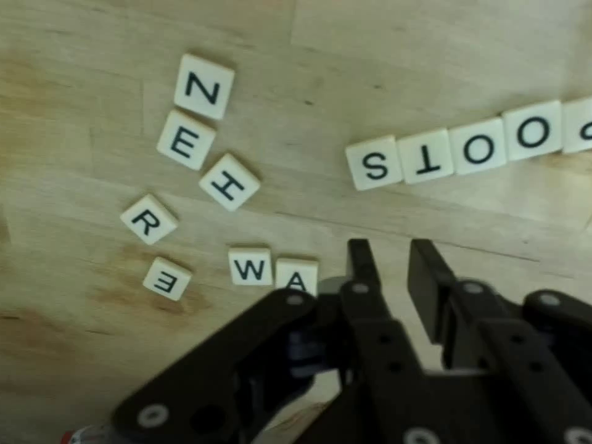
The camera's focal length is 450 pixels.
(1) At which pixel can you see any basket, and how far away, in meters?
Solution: This photo doesn't show any basket.
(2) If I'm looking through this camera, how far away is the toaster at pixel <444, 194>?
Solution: This image doesn't seem to have a toaster in it.
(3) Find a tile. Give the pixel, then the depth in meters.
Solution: <296, 271>, 0.203 meters
